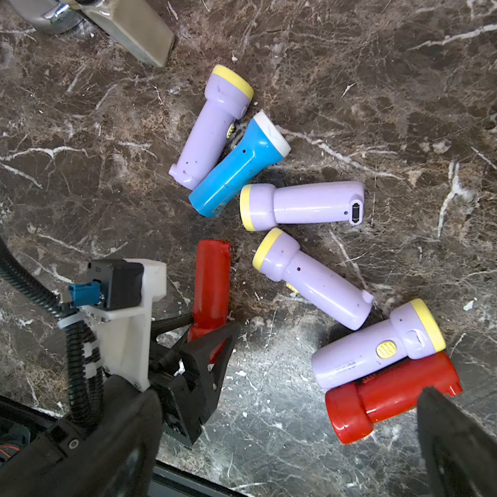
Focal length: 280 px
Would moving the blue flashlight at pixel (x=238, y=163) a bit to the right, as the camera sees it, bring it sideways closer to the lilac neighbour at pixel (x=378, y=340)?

yes

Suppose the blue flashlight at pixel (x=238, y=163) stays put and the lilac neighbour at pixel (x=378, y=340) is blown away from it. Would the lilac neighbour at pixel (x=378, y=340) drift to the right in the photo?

yes

